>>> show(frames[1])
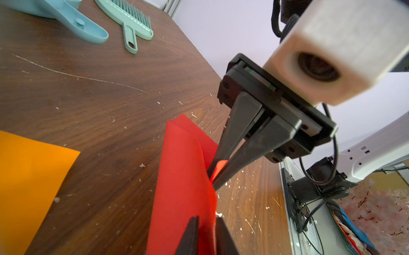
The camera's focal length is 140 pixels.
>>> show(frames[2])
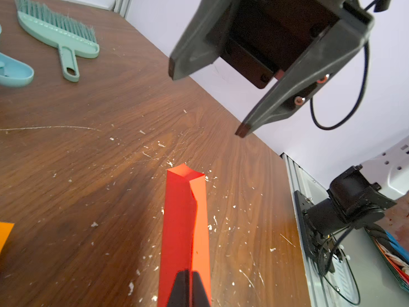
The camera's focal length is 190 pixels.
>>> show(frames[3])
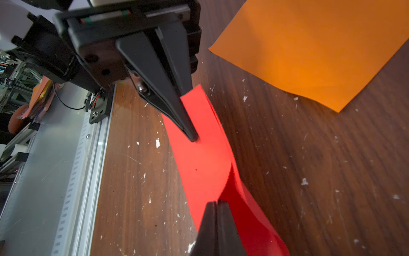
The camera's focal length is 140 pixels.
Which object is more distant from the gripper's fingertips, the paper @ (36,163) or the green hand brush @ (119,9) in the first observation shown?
green hand brush

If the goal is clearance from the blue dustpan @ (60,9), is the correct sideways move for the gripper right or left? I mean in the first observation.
right

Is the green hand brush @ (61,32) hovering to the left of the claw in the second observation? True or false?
true

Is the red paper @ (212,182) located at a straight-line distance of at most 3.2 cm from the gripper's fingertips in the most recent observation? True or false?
true

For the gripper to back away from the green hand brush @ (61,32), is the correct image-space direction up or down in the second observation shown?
down

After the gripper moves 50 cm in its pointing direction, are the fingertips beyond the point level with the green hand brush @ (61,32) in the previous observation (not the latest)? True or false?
true

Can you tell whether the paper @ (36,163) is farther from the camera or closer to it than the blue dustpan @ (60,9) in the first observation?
closer

